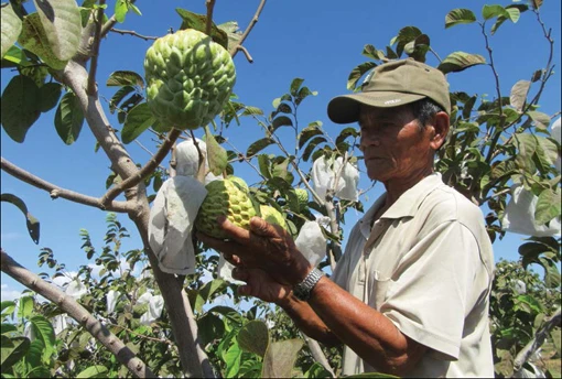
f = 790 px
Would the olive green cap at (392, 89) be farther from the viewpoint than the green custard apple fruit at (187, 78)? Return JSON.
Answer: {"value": true}
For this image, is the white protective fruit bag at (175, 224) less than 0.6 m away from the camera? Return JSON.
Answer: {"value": false}
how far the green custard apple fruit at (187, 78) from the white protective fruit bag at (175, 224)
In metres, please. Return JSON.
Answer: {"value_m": 0.22}
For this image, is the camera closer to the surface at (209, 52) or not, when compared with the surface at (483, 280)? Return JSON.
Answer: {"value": true}
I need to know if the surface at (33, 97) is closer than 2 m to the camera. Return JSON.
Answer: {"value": true}
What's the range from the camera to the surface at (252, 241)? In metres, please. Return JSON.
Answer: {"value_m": 1.22}
